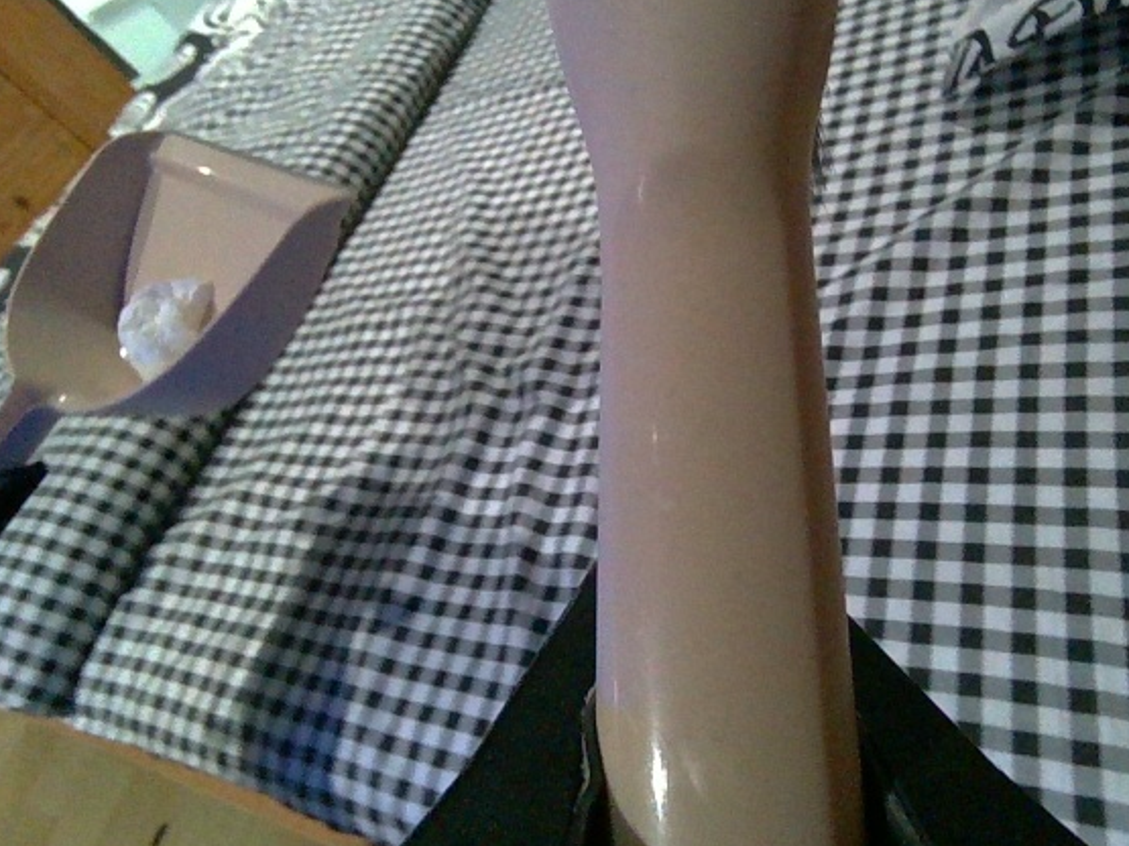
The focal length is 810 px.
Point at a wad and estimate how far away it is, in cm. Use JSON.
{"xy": [165, 322], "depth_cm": 45.6}
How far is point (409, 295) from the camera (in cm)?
74.1
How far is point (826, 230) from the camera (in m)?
0.547
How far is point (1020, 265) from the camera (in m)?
0.454
